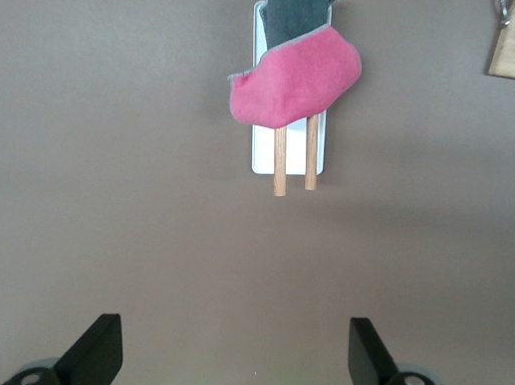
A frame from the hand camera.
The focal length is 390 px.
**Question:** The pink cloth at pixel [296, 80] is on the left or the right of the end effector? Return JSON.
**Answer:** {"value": "right"}

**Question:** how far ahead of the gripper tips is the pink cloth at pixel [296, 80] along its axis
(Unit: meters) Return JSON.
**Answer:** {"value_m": 0.286}

